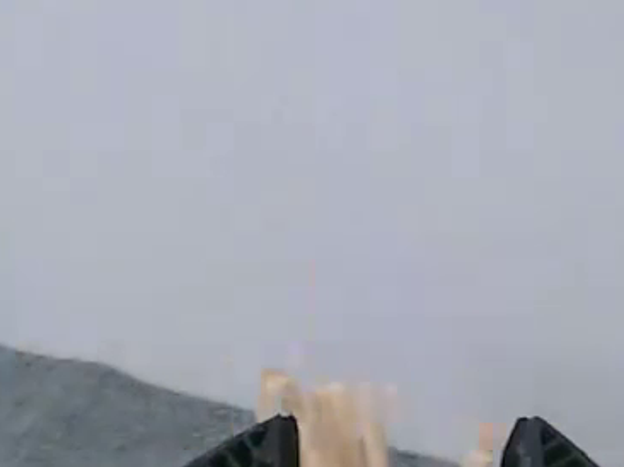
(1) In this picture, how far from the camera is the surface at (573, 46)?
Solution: Close to 11.4 inches.
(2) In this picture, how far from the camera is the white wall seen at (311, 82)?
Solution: Close to 13.1 inches.
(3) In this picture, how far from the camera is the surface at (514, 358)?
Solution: Close to 14.7 inches.
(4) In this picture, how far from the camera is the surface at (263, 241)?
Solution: Close to 15.3 inches.
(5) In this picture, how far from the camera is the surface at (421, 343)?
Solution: Close to 15.3 inches.
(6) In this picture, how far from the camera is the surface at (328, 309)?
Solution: Close to 15.7 inches.
